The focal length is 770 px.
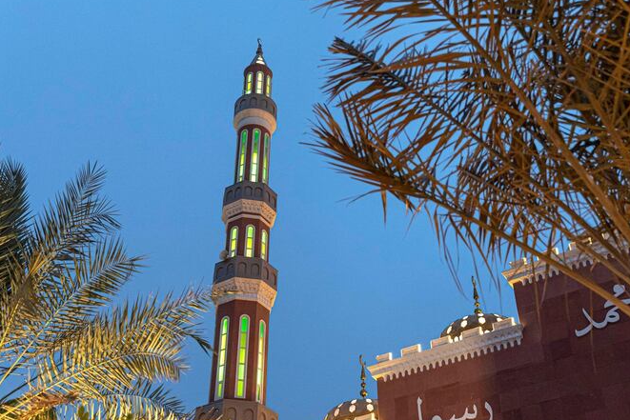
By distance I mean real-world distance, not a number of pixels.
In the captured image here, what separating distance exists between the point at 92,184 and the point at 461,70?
469 cm

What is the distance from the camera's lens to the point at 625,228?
10.7 ft

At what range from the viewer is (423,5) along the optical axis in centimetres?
352

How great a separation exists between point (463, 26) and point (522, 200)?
1.07m

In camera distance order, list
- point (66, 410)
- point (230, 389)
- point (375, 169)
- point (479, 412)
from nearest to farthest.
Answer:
point (375, 169) → point (66, 410) → point (479, 412) → point (230, 389)

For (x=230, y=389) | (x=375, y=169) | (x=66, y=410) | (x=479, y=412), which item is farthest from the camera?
(x=230, y=389)

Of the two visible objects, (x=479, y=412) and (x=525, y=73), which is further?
(x=479, y=412)

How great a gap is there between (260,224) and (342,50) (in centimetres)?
1637

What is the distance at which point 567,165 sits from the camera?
13.3ft

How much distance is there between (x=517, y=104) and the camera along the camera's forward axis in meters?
4.17

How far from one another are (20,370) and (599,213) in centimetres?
541

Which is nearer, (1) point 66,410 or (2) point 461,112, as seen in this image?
(2) point 461,112

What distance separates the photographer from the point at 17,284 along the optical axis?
283 inches

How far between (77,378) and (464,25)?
16.7 feet

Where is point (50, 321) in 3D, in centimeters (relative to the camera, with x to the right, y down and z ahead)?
(-246, 104, 722)

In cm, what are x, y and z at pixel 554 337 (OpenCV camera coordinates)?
(384, 205, 1222)

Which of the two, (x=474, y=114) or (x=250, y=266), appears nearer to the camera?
(x=474, y=114)

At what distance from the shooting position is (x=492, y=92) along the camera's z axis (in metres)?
3.72

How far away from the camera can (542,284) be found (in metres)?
12.6

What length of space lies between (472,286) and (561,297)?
5103mm

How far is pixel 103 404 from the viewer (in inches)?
291

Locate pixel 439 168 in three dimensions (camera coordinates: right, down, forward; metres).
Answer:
(0.68, -0.23, 4.19)

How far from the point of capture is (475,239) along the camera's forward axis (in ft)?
13.7
